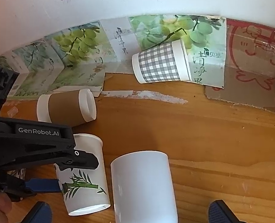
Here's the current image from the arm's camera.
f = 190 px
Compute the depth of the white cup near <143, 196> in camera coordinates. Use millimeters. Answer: 159 mm.
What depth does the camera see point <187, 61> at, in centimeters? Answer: 25.5 cm.
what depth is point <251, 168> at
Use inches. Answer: 7.7 in.
